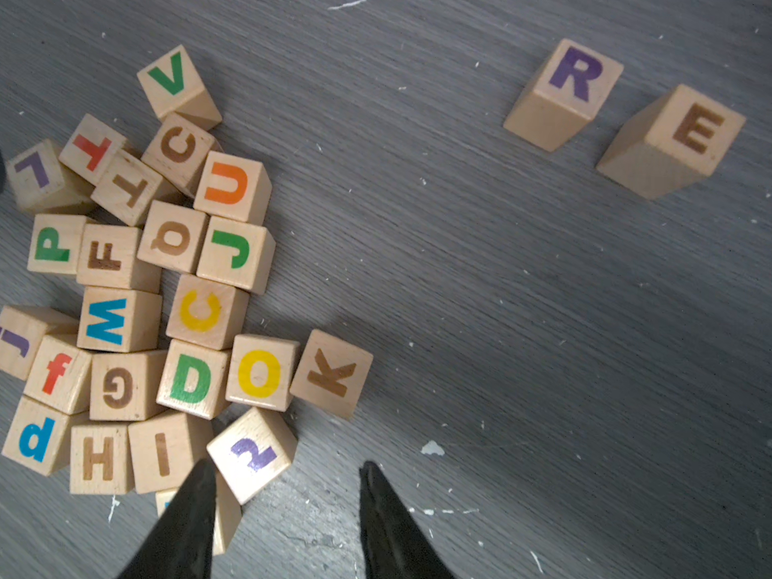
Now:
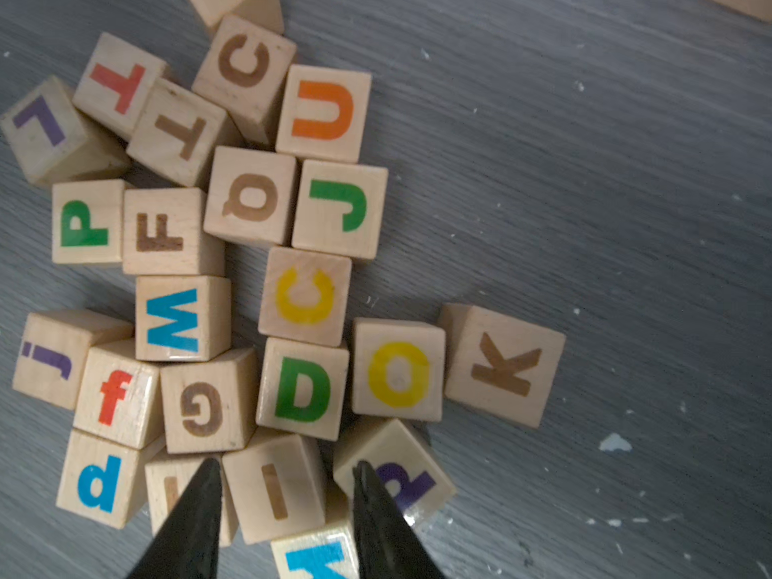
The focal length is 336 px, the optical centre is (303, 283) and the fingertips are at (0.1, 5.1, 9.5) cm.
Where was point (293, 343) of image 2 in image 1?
[188, 344]
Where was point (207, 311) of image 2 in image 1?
[132, 316]
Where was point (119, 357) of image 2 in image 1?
[64, 344]
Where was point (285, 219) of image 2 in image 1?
[193, 256]
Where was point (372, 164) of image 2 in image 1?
[257, 223]
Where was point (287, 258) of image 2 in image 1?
[191, 283]
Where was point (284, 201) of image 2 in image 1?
[194, 243]
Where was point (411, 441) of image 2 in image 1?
[263, 423]
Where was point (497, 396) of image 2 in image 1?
[323, 395]
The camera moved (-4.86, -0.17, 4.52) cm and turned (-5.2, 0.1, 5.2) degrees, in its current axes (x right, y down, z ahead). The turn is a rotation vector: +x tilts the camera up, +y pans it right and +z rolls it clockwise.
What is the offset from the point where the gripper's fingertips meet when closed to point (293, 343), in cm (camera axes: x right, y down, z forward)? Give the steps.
Match in image 1: (188, 344)
Lens distortion: small
Corrected for the turn = (188, 344) rotated by (5.2, -0.1, -5.2) degrees = (193, 323)
Parallax in x = 193 - 293 = -100 px
Pixels from centre = 193 - 303 = -110 px
Depth = (focal length * move right - pixels from centre * move ahead) / parallax = (336 * (-4.86) - (-110) * 4.52) / (-100) = (-1632.96 - (-497.2)) / (-100) = -1135.76 / (-100) = 11.4 cm
Right of the camera = (x - centre x) * depth / focal length = (293 - 303) * 11.4 / 336 = -0.3 cm
Down from the camera = (y - centre y) * depth / focal length = (343 - 283) * 11.4 / 336 = 2.0 cm
From the fingertips = (right, down, depth) - fingertips = (-0.3, 2.0, 11.4) - (0.1, 5.1, 9.5) = (-0.4, -3.1, 1.9) cm
Between the fingers? no
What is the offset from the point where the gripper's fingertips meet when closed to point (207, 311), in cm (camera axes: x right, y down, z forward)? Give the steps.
Match in image 1: (132, 316)
Lens distortion: small
Corrected for the turn = (132, 316) rotated by (5.2, -0.1, -5.2) degrees = (135, 301)
Parallax in x = 135 - 207 = -72 px
Pixels from centre = 135 - 303 = -168 px
Depth = (focal length * move right - pixels from centre * move ahead) / parallax = (336 * (-4.86) - (-168) * 4.52) / (-72) = (-1632.96 - (-759.36)) / (-72) = -873.6 / (-72) = 12.1 cm
Right of the camera = (x - centre x) * depth / focal length = (207 - 303) * 12.1 / 336 = -3.5 cm
Down from the camera = (y - centre y) * depth / focal length = (311 - 283) * 12.1 / 336 = 1.0 cm
From the fingertips = (right, down, depth) - fingertips = (-3.5, 1.0, 12.1) - (0.1, 5.1, 9.5) = (-3.6, -4.1, 2.6) cm
Between the fingers? no
